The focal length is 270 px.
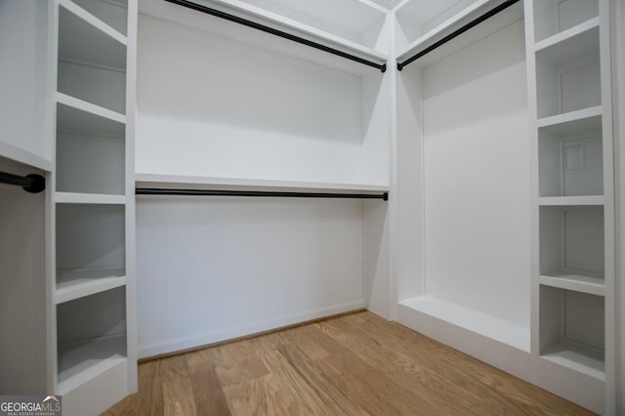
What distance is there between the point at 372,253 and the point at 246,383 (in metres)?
1.13

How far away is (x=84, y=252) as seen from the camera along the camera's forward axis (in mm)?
1195

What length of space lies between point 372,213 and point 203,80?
1.35 meters

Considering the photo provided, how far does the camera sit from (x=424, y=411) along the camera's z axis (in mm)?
963

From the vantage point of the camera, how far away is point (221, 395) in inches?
41.5

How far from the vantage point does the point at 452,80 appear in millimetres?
1683

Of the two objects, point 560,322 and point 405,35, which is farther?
point 405,35

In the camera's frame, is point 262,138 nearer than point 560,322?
No

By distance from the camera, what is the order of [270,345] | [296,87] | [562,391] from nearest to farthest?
[562,391]
[270,345]
[296,87]

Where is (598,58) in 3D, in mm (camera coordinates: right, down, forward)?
(1167, -612, 1083)

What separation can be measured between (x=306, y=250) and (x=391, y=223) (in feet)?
1.93

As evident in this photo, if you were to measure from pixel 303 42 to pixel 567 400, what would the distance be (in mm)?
1996

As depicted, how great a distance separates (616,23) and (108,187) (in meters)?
2.08

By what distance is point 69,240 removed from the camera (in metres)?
1.18

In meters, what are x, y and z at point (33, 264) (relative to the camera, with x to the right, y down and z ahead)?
(-0.85, 0.17, 0.81)

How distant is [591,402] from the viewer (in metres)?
0.95

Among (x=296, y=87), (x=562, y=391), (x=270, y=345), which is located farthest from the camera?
(x=296, y=87)

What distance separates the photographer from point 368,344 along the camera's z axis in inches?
57.2

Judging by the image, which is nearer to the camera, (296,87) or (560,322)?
(560,322)

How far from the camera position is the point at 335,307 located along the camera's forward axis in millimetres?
1854

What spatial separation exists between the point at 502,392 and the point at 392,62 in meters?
1.83

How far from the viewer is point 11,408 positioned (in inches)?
30.4

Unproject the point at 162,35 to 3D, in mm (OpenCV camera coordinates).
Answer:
(-776, -893, 1373)
